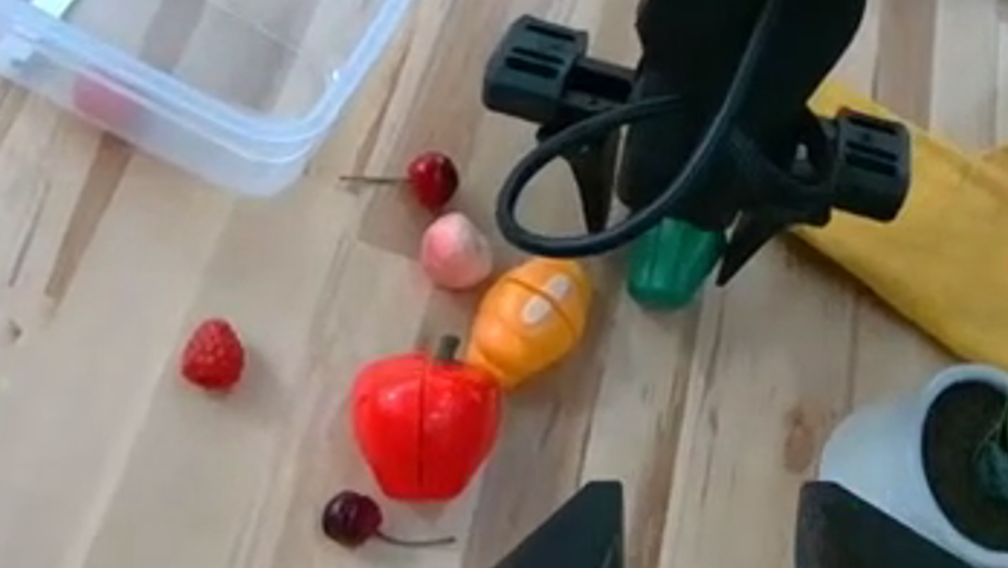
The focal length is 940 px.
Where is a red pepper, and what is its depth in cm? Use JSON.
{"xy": [424, 401], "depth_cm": 35.8}
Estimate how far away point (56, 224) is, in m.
0.368
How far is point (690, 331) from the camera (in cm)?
47.0
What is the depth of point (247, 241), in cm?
39.6
